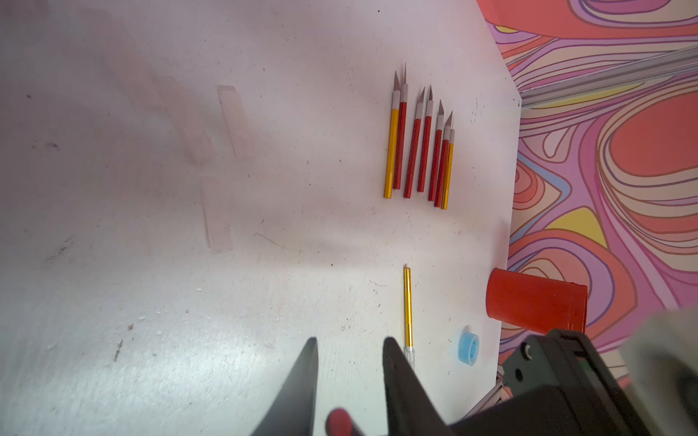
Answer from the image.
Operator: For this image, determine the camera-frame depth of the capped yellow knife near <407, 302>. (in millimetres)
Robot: 305
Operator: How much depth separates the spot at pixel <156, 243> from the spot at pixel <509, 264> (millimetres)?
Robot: 532
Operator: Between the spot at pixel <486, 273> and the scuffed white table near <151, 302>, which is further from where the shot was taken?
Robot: spot at pixel <486, 273>
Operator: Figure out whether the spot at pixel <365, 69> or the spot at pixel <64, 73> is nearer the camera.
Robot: spot at pixel <64, 73>
